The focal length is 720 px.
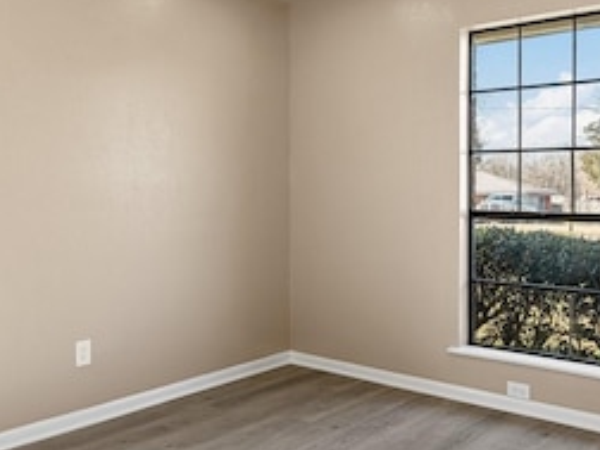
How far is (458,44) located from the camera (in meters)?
4.24

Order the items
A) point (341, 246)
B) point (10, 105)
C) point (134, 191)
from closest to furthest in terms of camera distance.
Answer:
point (10, 105)
point (134, 191)
point (341, 246)

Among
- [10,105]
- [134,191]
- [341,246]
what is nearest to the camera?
[10,105]

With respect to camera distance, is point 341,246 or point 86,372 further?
point 341,246

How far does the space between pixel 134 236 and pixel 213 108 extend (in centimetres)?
100

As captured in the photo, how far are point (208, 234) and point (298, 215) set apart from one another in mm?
804

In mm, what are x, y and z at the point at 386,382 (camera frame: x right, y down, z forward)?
(570, 1008, 4698)

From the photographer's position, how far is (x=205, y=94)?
14.9 feet

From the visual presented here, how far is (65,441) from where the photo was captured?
371cm

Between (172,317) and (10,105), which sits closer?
(10,105)

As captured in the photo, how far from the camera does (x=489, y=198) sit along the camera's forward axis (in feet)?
14.1

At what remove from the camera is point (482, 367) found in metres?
4.24

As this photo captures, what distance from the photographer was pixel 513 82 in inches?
163

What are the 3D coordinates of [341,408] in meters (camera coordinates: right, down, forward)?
(0.25, 1.06, 4.23)

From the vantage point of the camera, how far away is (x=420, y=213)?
4.48m

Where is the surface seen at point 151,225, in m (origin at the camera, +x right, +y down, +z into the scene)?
(-0.87, -0.01, 4.27)

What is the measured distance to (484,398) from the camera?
4224 millimetres

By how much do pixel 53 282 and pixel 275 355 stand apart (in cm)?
186

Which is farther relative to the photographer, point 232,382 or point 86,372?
point 232,382

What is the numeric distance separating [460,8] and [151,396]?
2.94 metres

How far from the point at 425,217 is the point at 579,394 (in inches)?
52.5

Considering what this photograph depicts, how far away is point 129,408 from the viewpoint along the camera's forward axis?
416 centimetres

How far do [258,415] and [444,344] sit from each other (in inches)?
47.6
